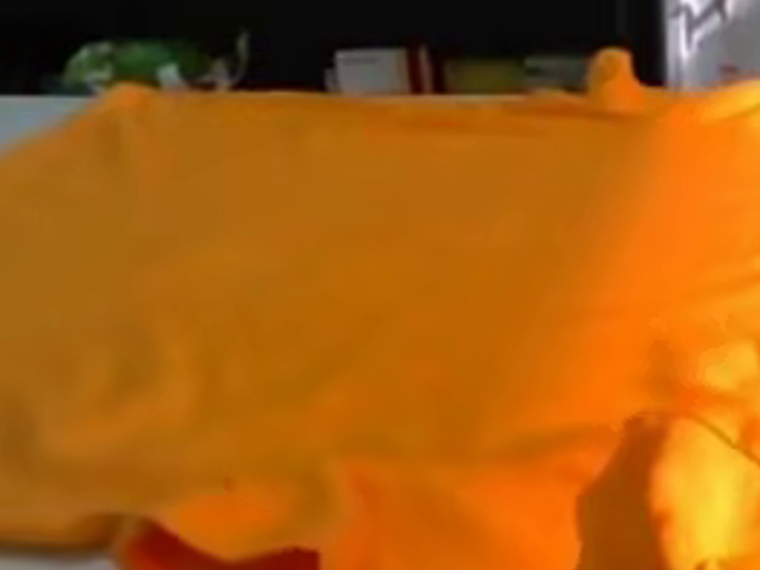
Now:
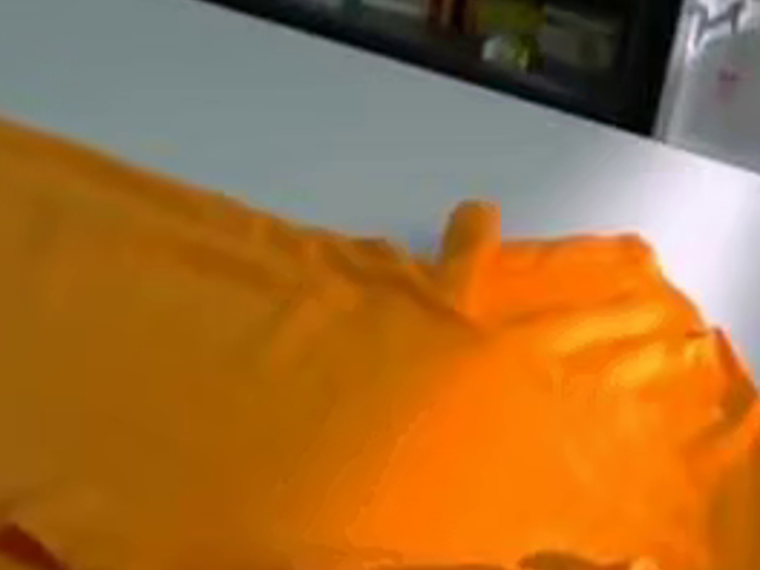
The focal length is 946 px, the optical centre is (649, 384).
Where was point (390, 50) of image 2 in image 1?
hidden
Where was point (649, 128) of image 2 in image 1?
hidden
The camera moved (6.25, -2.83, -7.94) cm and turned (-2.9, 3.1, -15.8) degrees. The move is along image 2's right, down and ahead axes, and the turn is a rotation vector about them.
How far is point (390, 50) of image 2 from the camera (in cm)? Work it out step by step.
In image 1: hidden, so can't triangulate
Depth by eye ≈ 177.3 cm
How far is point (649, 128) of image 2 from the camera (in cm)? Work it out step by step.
In image 1: hidden, so can't triangulate
Depth by eye ≈ 170.7 cm
